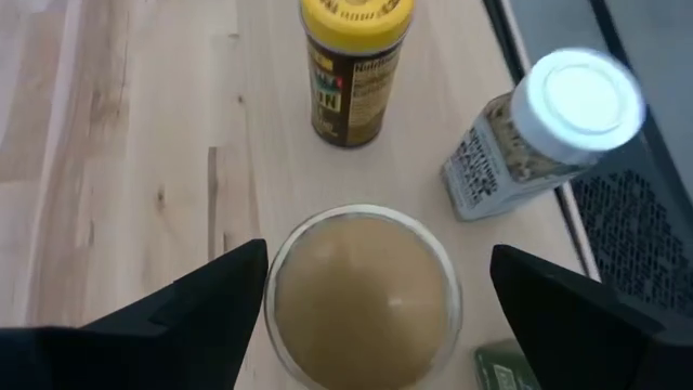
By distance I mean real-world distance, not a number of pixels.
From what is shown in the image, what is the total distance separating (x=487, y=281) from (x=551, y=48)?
148.5 centimetres

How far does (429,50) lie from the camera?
266mm

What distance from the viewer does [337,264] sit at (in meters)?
0.107

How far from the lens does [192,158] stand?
0.389 metres

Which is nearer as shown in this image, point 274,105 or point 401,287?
point 401,287

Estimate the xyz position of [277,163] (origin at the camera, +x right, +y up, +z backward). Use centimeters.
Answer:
(-4.7, 2.3, -23.4)

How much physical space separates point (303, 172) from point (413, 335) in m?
0.150

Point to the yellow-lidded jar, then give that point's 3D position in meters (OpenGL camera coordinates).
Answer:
(354, 64), at (0.003, 0.059, -0.155)

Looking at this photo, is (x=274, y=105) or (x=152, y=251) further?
(x=152, y=251)

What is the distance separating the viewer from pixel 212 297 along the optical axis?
0.072 m

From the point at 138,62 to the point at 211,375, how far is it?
0.466 meters

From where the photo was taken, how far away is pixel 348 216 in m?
0.111

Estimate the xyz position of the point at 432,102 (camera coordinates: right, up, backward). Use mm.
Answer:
(61, 69, -252)

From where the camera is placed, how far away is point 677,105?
1304 mm

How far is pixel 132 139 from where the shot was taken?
1.294 feet

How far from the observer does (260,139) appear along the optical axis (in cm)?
23.9

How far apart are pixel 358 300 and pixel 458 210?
0.441 ft

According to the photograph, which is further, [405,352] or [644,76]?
[644,76]
